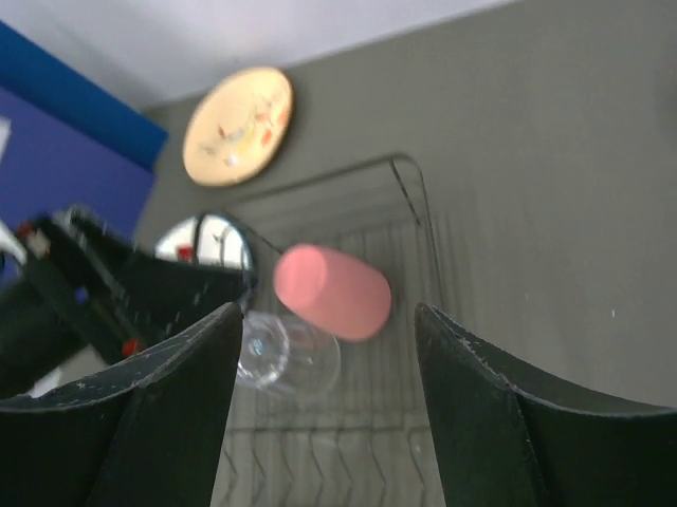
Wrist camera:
how much distance between gripper fingers and the pink cup at pixel (334, 290)
(in inches) Answer in JSON. Answer: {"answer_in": 7.7}
Report the depth value at the dish rack at pixel (355, 448). (in inches) Answer in JSON. Answer: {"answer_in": 15.9}
Compute the lateral displacement of the dish rack at pixel (355, 448) from the center of the fingertips. (in inches) Answer in JSON. Count right as positive. Answer: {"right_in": 0.8}
